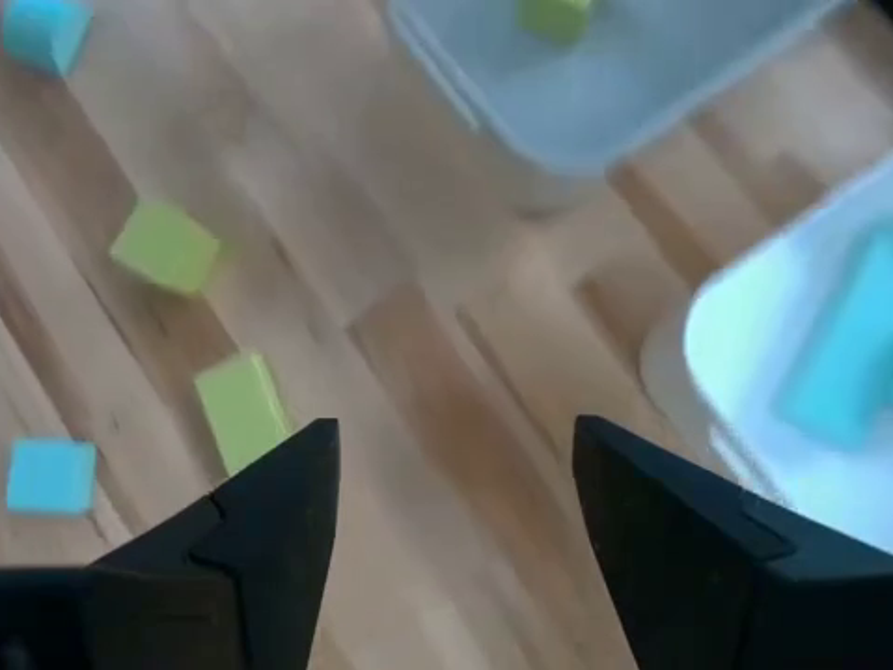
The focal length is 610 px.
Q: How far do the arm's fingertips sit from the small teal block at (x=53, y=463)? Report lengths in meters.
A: approx 0.230 m
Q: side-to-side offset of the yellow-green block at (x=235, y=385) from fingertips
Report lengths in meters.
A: It's 0.084 m left.
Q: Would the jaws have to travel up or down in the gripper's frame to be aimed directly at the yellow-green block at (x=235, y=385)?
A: It's down.
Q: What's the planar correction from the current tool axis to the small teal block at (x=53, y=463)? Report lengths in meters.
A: Shift 0.166 m left and 0.089 m down.
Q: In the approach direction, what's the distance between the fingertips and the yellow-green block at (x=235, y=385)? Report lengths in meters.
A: Approx. 0.141 m.
